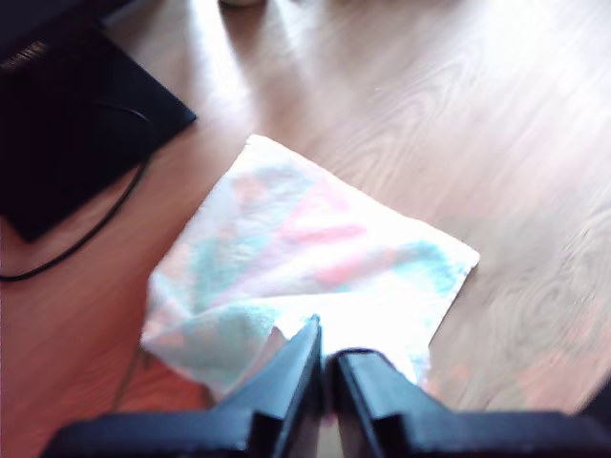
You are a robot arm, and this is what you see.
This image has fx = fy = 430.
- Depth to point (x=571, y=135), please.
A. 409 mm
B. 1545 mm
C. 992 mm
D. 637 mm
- A.
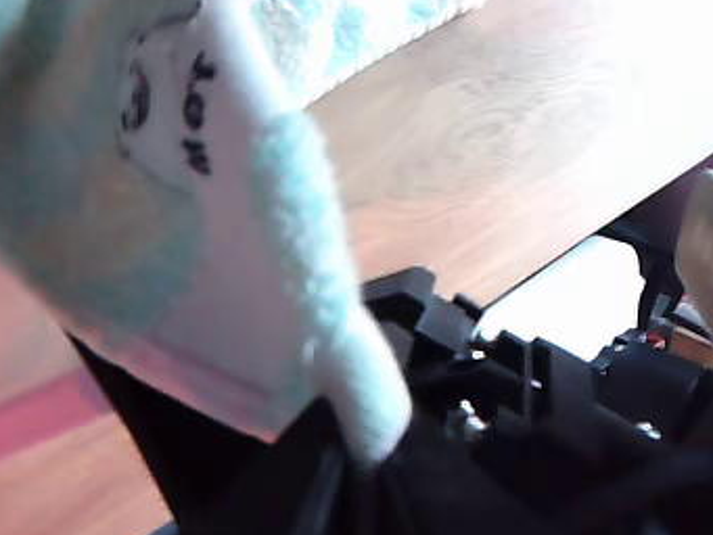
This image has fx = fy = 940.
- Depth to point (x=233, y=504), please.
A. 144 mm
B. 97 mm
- B.
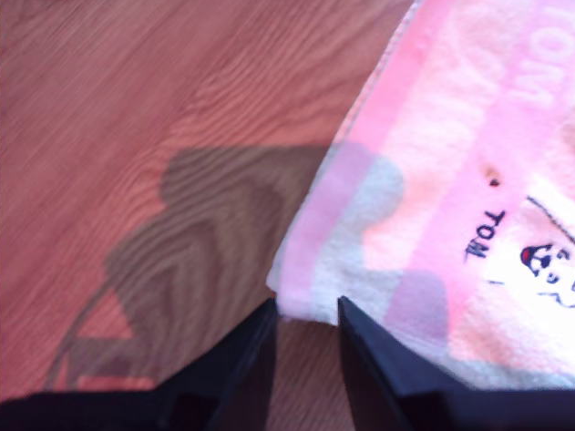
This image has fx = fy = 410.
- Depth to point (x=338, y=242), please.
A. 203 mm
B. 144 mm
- B.
